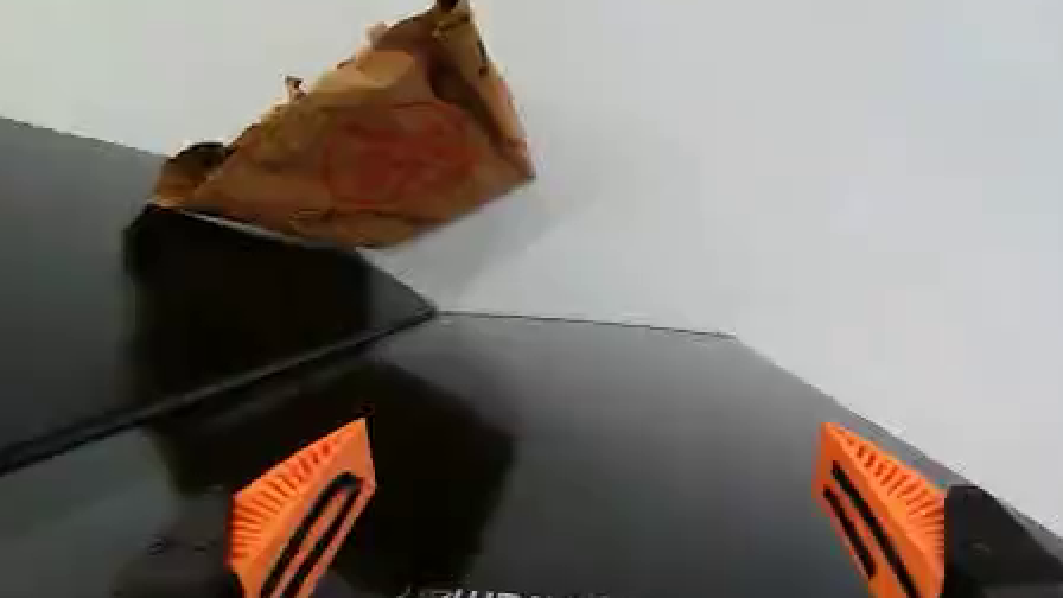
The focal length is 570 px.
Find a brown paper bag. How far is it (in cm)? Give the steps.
Position in the image: (378, 153)
Opposite edges: (226, 217), (499, 74)
Size in the image = √((499 - 226)² + (217 - 74)²) = 308 px
Real size ≈ 34.8 cm
Distance = focal length · real size / size in the image = 570 · 34.8 / 308 = 64.4 cm
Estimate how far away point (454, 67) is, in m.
0.622
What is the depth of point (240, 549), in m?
0.124
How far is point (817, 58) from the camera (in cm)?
88.1
